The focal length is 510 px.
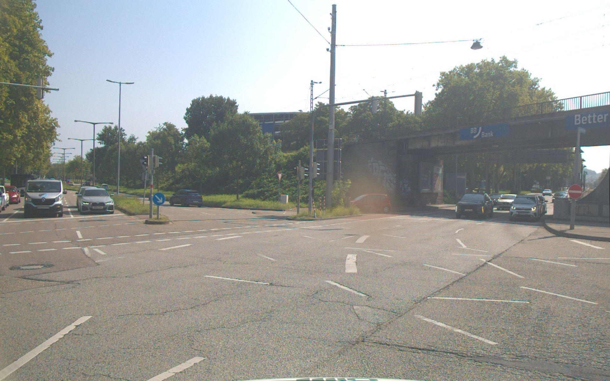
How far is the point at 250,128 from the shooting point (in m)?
49.1

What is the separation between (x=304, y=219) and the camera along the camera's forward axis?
2880 cm

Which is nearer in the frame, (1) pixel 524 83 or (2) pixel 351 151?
(2) pixel 351 151

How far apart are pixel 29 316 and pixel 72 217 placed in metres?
23.3

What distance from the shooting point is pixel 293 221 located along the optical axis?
27.9 meters

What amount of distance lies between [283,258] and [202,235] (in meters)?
6.72

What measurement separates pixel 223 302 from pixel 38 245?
34.6ft

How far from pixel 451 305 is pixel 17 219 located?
25503mm

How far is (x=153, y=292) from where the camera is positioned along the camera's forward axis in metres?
8.29

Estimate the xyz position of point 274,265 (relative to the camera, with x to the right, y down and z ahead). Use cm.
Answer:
(-79, 167, 1145)

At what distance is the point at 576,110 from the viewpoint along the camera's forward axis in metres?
33.4

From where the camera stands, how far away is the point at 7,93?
26070 millimetres

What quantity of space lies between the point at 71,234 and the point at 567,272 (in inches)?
648

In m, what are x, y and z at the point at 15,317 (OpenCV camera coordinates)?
(-3.85, 1.61, 6.70)

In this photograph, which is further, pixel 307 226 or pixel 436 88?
pixel 436 88

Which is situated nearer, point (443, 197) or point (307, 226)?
point (307, 226)

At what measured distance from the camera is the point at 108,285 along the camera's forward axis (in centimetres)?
899

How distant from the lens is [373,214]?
117 ft

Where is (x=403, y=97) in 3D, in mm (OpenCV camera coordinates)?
(4824, -4457, 26611)

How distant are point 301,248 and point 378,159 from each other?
38.0 m

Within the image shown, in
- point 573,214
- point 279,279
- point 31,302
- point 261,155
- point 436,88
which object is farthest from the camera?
point 436,88

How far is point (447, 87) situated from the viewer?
70756 mm

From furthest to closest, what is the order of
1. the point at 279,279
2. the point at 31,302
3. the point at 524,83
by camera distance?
the point at 524,83 → the point at 279,279 → the point at 31,302
